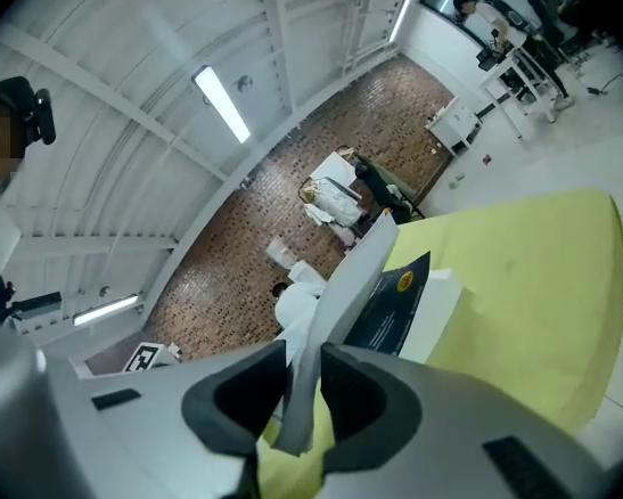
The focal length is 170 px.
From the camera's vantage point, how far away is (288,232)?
2771 mm

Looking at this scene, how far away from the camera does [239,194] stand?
2.765 m

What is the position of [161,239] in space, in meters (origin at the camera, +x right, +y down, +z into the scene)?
(-2.657, -0.218, 2.463)

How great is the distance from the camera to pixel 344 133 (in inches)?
108.81

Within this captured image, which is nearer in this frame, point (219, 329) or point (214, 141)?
point (214, 141)

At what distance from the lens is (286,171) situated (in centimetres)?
276.4

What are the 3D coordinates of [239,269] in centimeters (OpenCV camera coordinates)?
(-122.2, 33.1, 278.0)

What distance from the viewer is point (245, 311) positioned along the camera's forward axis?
2790 mm

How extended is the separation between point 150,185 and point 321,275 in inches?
111.77

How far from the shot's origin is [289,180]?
2765 millimetres

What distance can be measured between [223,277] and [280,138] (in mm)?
2632

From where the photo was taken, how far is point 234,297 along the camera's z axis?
2787 mm

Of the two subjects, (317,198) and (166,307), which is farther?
(166,307)

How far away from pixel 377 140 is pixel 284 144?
64.90 inches

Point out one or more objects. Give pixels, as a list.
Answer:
- yellow book [337,302]
- dark book [401,296]

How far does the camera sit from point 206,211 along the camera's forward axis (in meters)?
2.745

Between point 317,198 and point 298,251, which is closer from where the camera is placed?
point 317,198

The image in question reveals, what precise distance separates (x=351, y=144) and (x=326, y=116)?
723mm
